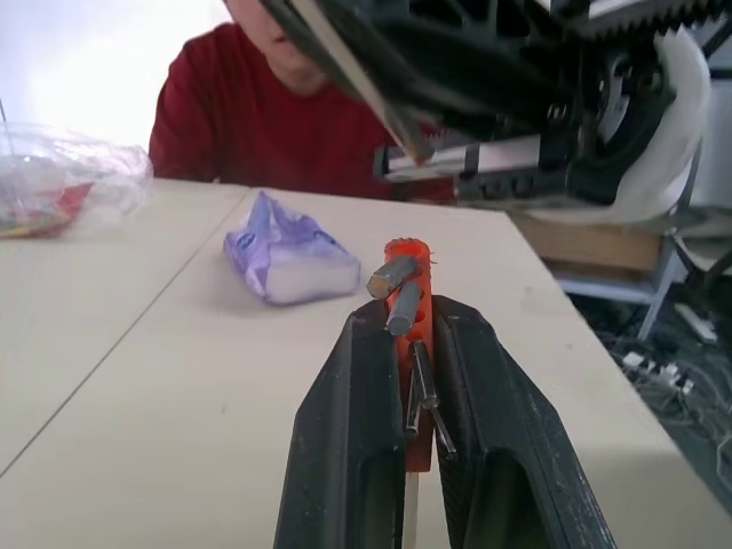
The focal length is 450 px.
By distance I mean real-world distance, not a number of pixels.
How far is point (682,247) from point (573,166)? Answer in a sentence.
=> It comes to 6.0 inches.
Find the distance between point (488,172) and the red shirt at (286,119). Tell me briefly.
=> Approximately 27.5 inches.
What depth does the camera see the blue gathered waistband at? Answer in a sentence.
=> This photo doesn't show any blue gathered waistband.
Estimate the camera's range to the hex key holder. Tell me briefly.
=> Around 3.1 inches.
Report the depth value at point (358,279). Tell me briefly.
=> Roughly 16.7 inches.
